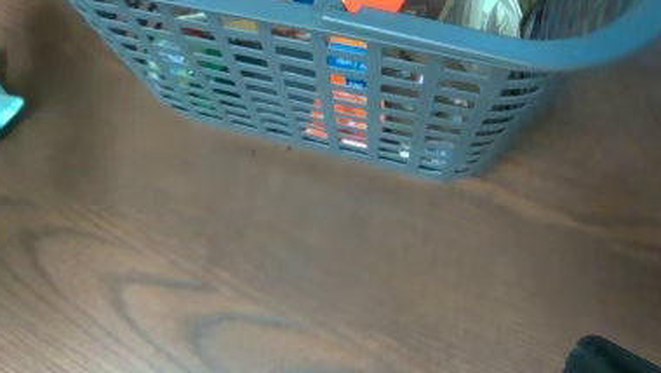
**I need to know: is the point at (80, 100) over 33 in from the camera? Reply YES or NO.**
NO

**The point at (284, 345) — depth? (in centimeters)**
Looks like 51.3 cm.

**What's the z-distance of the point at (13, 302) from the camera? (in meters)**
The depth is 0.534 m.

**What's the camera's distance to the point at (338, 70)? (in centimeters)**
Estimated at 38.3 cm.

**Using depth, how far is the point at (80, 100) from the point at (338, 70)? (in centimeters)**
Roughly 37.9 cm in a straight line.

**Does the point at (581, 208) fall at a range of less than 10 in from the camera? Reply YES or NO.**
NO

